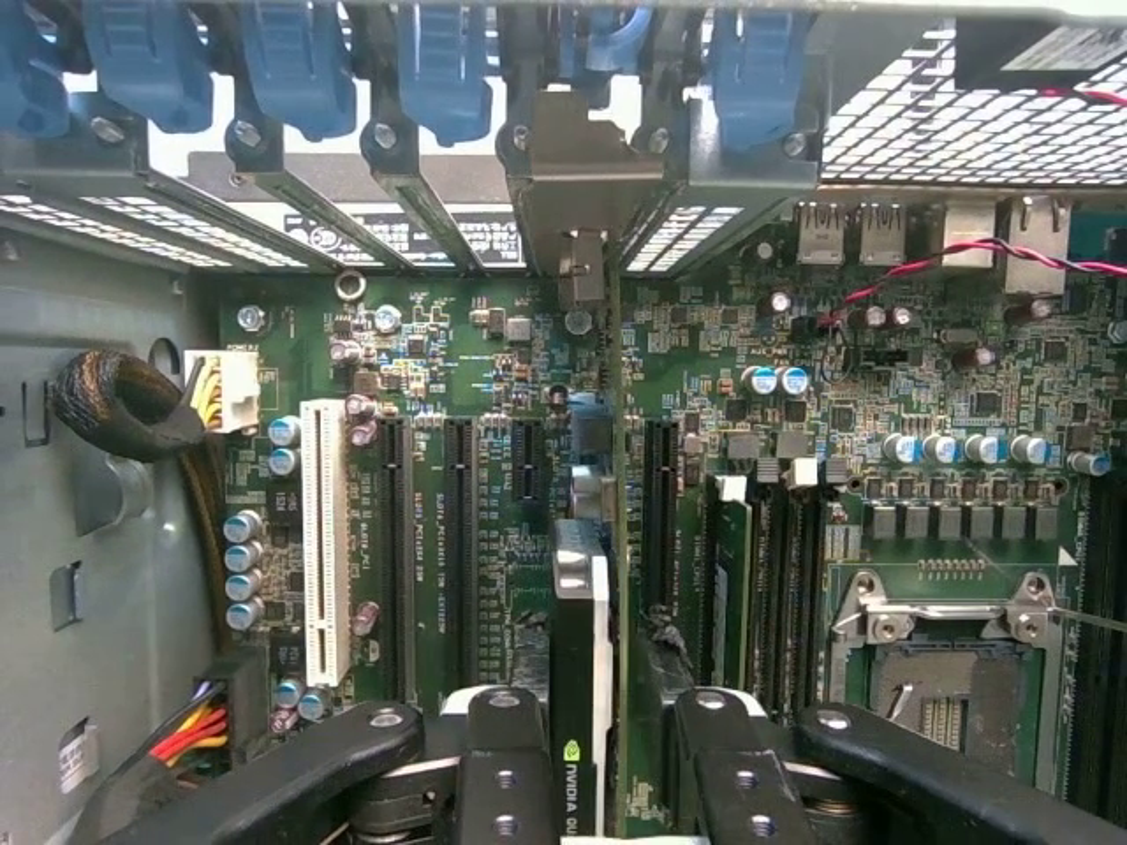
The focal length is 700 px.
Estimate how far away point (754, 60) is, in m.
0.09
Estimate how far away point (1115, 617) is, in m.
0.22
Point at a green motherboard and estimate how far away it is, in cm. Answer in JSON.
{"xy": [740, 404], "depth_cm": 21.6}
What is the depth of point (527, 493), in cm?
21.4
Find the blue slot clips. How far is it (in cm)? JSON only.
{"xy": [441, 64], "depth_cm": 9.0}
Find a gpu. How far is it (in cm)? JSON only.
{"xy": [583, 652], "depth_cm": 12.1}
